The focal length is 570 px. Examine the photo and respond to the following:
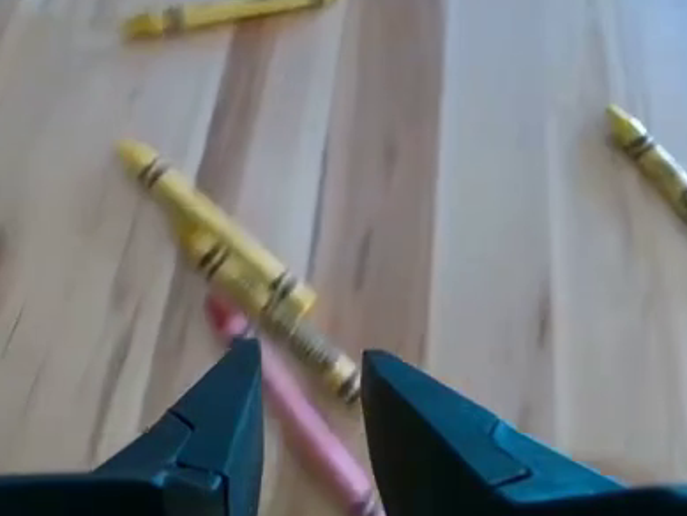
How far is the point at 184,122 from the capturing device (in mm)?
212

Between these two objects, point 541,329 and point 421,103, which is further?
point 421,103

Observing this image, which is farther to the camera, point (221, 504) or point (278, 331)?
point (278, 331)

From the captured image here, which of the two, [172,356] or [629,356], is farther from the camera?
[629,356]

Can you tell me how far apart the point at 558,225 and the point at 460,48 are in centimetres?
8.6

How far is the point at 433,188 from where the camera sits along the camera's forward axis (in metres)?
0.22

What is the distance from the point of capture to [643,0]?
281 millimetres

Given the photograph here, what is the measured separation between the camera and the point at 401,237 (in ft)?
0.69

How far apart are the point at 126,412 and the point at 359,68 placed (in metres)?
0.16

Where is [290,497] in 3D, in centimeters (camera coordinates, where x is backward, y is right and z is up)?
(-16.9, -1.6, -7.2)

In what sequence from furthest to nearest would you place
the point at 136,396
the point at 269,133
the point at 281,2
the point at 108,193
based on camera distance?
the point at 281,2
the point at 269,133
the point at 108,193
the point at 136,396

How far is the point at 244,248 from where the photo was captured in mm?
192

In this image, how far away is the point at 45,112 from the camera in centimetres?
20.3

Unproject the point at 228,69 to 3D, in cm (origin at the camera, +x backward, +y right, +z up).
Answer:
(-22.5, -4.6, 7.4)

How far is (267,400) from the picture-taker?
0.18 m

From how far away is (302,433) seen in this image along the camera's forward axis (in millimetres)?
176

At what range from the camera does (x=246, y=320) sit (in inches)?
7.35

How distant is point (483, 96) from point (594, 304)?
9.2 cm

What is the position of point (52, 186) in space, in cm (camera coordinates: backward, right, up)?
(-19.2, -10.3, 2.5)

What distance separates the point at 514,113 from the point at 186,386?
0.546 feet

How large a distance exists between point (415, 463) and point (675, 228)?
7.71 inches

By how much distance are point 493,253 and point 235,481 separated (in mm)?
166

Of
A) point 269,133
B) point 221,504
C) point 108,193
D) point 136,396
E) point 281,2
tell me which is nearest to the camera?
point 221,504
